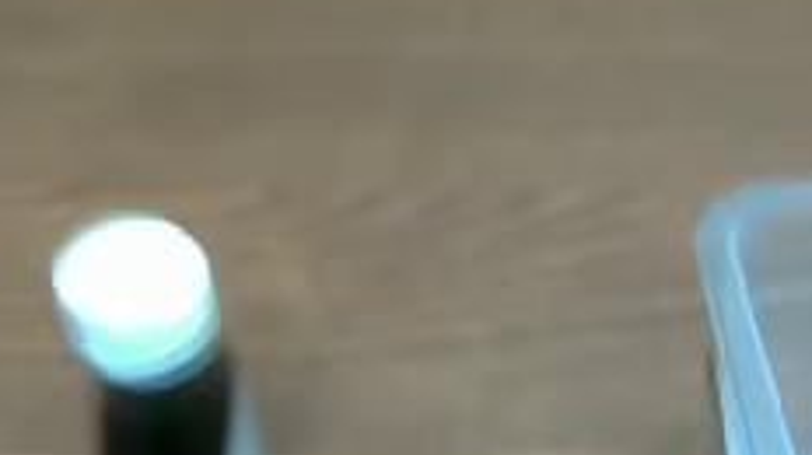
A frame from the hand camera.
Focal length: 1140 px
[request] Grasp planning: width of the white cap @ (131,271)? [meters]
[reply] 0.031
